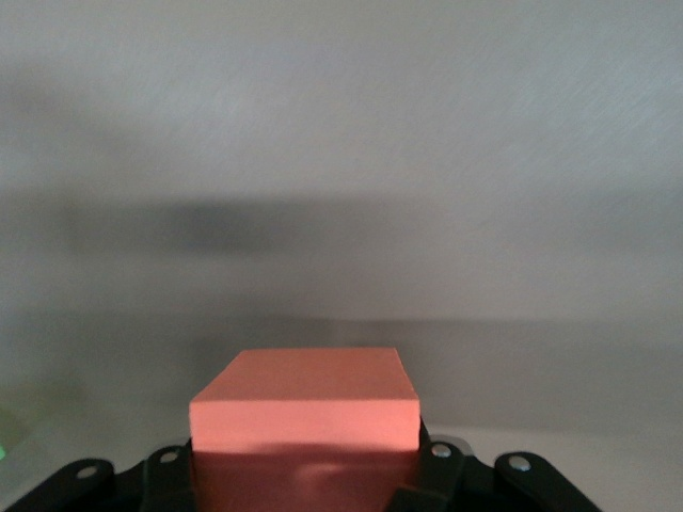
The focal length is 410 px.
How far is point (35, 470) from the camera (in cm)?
29.8
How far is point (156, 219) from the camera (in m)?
0.234
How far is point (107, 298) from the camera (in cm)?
25.2
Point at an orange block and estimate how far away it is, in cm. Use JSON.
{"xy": [300, 429], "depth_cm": 10.5}
